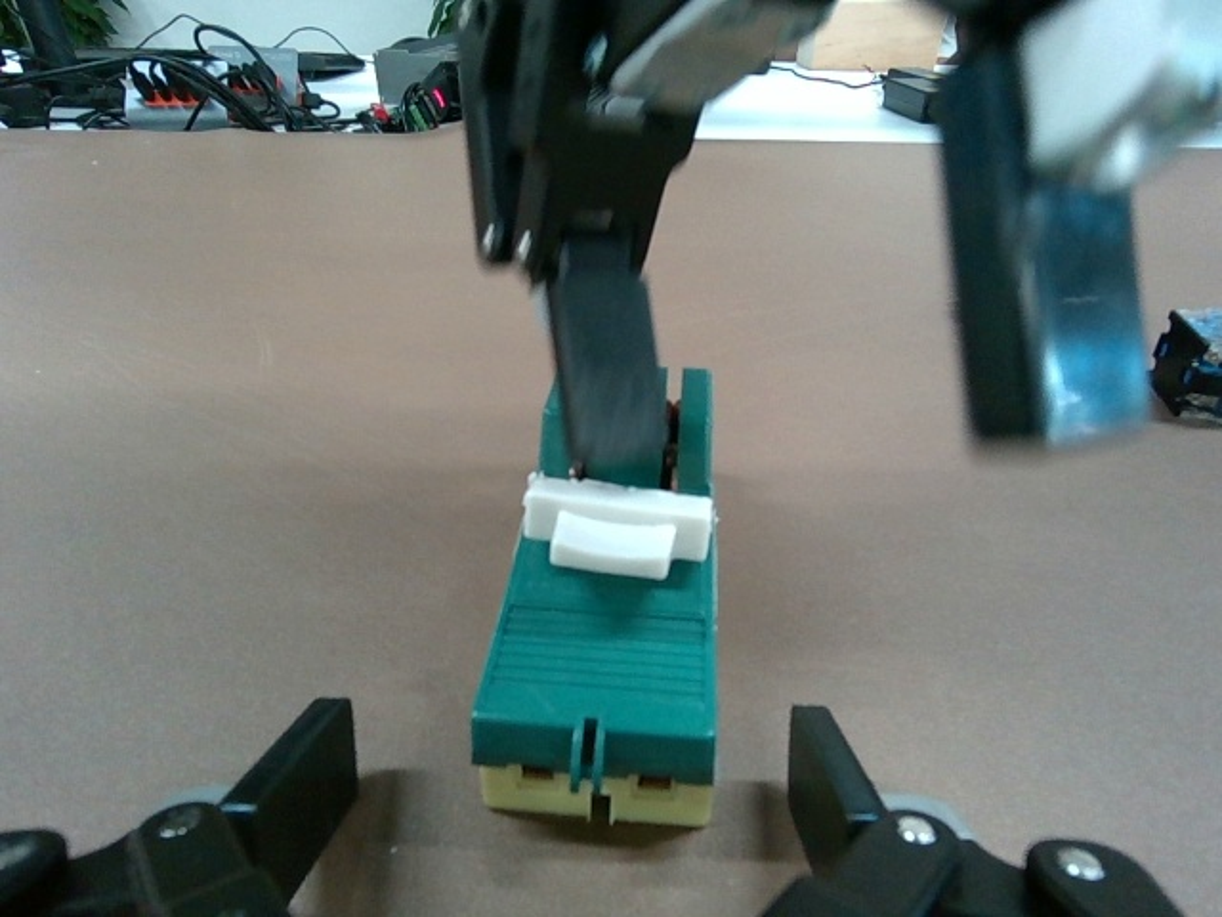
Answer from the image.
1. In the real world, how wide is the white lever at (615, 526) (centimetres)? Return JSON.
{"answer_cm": 1.8}
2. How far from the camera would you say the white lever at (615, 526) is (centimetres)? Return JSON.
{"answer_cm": 15.3}
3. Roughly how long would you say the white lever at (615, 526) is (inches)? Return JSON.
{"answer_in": 1.5}
